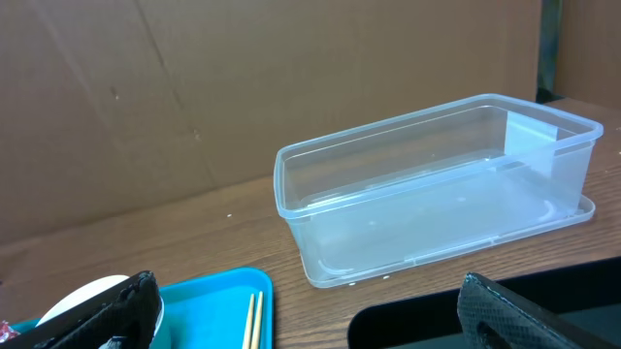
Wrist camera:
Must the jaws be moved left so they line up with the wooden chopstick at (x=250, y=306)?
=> Yes.
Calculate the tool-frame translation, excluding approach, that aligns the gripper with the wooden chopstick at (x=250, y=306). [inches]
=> 2.4 in to the left, 7.8 in down.
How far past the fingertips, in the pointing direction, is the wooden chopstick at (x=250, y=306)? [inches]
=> About 6.8 in.
